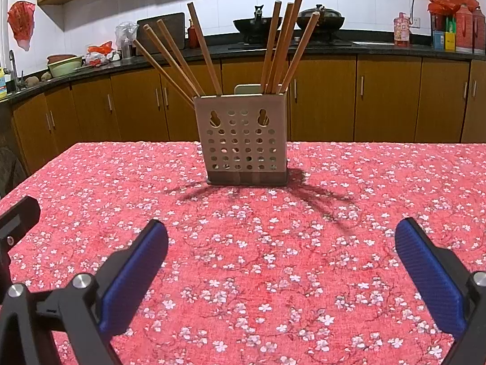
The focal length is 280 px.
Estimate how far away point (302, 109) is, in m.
1.565
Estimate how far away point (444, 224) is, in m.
0.308
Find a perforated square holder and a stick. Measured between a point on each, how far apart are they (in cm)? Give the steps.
Perforated square holder: at (242, 129), depth ≈ 38.8 cm
Stick: at (297, 56), depth ≈ 33.0 cm
Difference in the image plane ≈ 11.5 cm
Depth difference = 38.8 - 33.0 = 5.8 cm
Straight-line distance = √(difference in the image plane² + depth difference²) = √(11.5² + 5.8²) = 12.9 cm
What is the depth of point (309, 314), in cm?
21.4
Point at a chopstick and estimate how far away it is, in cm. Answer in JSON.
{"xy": [192, 9], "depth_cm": 29.4}
